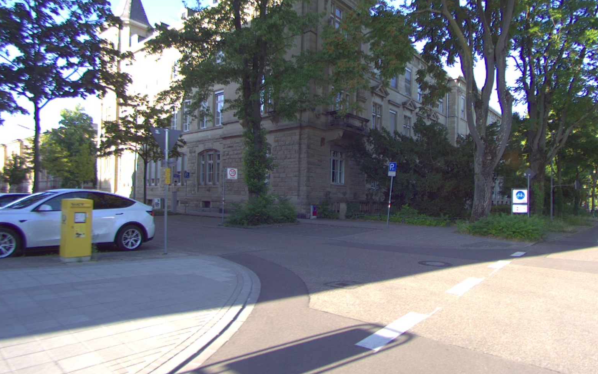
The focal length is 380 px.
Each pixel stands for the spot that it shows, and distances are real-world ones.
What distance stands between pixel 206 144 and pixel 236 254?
80.6ft

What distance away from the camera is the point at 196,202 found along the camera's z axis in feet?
111

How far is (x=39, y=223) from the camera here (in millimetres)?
8862

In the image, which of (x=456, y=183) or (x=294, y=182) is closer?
(x=456, y=183)

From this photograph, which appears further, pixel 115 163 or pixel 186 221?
pixel 115 163

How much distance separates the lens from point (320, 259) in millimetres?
9377

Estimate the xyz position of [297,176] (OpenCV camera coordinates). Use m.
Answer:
(-0.13, -0.69, 25.28)

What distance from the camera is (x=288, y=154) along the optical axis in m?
25.9

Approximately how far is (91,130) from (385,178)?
2223 inches

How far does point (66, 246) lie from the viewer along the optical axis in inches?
316

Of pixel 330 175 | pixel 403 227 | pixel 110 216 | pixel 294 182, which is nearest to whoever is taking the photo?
pixel 110 216

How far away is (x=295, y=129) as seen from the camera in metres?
25.6

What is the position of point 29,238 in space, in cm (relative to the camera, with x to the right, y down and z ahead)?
(-609, 112, 868)

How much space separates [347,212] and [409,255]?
15049mm

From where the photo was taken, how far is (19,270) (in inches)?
266

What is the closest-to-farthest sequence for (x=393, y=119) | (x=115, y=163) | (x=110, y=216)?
(x=110, y=216)
(x=393, y=119)
(x=115, y=163)

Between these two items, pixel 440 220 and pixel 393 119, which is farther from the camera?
pixel 393 119

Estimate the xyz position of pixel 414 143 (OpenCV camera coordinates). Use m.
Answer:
(6.64, -2.38, 21.73)

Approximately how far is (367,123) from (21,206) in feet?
75.4

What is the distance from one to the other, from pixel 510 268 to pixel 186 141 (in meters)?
25.7

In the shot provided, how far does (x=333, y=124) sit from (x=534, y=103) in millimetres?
13478

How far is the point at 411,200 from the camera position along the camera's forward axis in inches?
886

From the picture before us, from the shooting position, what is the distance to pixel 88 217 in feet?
27.6
